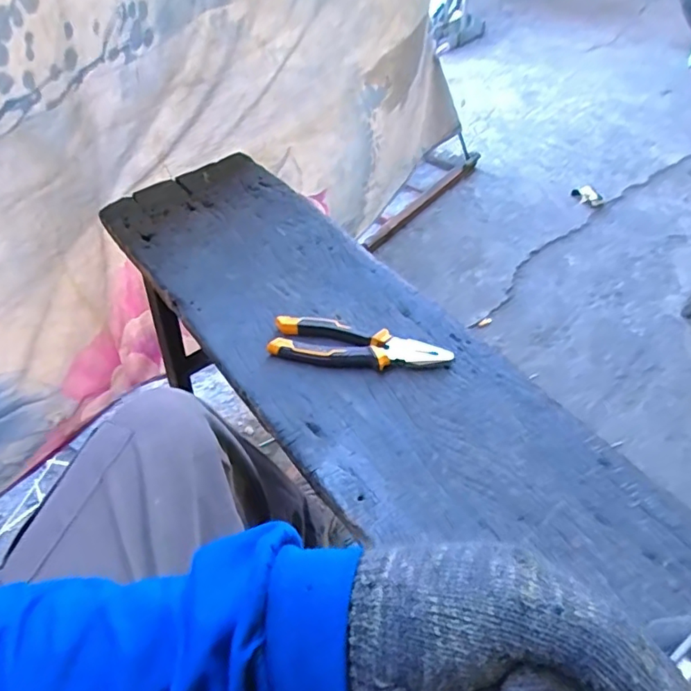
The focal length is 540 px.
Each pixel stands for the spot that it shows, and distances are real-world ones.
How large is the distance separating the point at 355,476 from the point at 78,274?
53.1 centimetres

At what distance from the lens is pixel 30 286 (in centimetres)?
69.1

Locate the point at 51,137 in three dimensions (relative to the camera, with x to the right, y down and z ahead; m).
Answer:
(-0.316, -0.223, 0.583)

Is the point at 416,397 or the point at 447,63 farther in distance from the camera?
the point at 447,63

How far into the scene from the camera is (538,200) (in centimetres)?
143.1

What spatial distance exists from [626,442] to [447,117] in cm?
93.2

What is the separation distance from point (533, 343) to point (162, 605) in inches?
39.85

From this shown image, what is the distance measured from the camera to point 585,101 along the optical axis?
5.652 feet

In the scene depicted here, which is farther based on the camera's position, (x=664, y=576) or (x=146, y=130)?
(x=146, y=130)

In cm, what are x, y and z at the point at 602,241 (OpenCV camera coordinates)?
(62.6, -25.4, 132.3)

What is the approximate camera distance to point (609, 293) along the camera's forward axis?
1207mm

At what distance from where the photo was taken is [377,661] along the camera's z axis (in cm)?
20.1

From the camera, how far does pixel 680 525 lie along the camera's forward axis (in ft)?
1.57

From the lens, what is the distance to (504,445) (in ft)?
1.75

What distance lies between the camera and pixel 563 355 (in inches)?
43.34

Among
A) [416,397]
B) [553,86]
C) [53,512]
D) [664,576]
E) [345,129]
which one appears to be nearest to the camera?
[53,512]

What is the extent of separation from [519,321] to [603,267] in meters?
0.28

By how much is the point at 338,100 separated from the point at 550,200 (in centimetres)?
69.8

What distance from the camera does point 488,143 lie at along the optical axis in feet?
5.30

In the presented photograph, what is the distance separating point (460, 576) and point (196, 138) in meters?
0.78

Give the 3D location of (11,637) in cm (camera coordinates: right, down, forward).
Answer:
(-14.5, 12.7, 23.7)

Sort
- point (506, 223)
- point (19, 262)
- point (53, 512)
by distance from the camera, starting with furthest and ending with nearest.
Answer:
point (506, 223) → point (19, 262) → point (53, 512)

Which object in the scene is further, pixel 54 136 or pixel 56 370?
pixel 56 370
